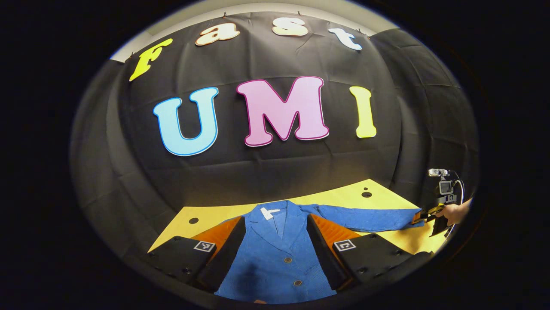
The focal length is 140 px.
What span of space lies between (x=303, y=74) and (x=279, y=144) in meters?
0.39

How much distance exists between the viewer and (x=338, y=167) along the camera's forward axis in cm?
65.1

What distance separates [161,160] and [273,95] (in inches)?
25.03

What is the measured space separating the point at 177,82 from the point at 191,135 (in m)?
0.32

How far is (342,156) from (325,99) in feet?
1.08

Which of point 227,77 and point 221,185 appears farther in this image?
point 221,185

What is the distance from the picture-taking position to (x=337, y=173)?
0.66 m

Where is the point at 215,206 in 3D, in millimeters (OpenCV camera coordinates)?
(-310, 286, 628)

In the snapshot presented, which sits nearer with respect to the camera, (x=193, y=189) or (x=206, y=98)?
(x=206, y=98)

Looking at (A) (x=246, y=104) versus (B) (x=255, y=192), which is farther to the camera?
(B) (x=255, y=192)

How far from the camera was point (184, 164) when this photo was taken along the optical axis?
53.5 centimetres

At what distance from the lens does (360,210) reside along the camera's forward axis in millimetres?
421

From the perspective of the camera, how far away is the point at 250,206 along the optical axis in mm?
606

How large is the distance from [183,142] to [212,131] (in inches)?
5.87

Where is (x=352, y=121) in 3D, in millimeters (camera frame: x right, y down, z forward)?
(394, -209, 597)

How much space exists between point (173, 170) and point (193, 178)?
11.7 cm

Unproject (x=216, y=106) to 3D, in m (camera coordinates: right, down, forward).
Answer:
(-0.241, -0.239, 0.497)

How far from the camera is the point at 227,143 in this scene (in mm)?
544

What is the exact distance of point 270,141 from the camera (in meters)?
0.56

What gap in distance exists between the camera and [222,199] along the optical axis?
0.62 m

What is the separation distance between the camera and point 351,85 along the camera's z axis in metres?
0.55
